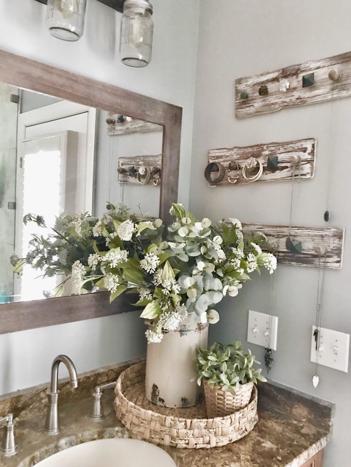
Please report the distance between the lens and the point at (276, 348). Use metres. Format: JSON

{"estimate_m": 1.7}

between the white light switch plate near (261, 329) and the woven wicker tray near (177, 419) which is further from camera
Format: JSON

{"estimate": "white light switch plate"}

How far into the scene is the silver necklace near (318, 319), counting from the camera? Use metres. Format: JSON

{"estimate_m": 1.6}

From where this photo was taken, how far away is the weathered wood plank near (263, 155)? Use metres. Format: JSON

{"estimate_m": 1.7}

